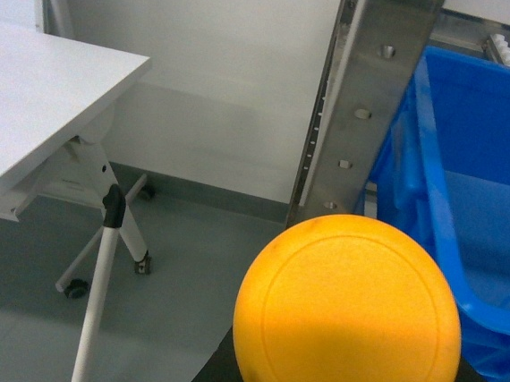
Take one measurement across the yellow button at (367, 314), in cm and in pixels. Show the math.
True size ~ 4.1 cm
Endpoints: (233, 314), (457, 314)
Size in pixels = 457 - 233 = 224 px
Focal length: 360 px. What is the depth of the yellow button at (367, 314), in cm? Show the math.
Distance from the camera = focal length * true size / size in pixels = 360 * 4.1 / 224 = 6.6 cm
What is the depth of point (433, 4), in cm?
23.0
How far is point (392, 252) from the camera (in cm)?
6.6
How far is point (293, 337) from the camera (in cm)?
6.3
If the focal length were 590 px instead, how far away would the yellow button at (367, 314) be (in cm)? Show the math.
Distance from the camera = focal length * true size / size in pixels = 590 * 4.1 / 224 = 10.8 cm
